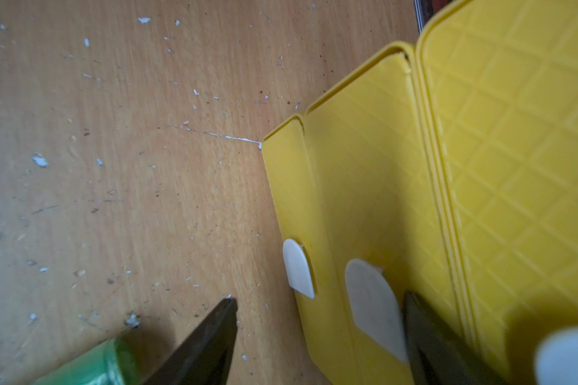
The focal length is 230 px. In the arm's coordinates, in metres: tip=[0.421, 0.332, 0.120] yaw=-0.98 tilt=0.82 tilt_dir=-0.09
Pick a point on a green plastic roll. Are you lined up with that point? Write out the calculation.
Green plastic roll: pixel (106, 365)
Spot straight below the gripper: (240, 262)
Error right in the image ≈ -0.074 m
Error up in the image ≈ -0.036 m
Image right, in the arm's axes = (cos(yaw), sin(yaw)) = (cos(-0.98), sin(-0.98)) = (0.557, -0.830)
Image up, in the arm's axes = (-sin(yaw), cos(yaw)) = (0.830, 0.557)
Move = error right × image right + error up × image up = -0.074 × (0.557, -0.830) + (-0.036) × (0.830, 0.557) = (-0.071, 0.041) m
New position = tip + move = (0.421, 0.332) + (-0.071, 0.041) = (0.350, 0.373) m
Length of the move = √((-0.071)² + 0.041²) = 0.082 m
Lined up (within 0.02 m)? 0.082 ≥ 0.02, so no
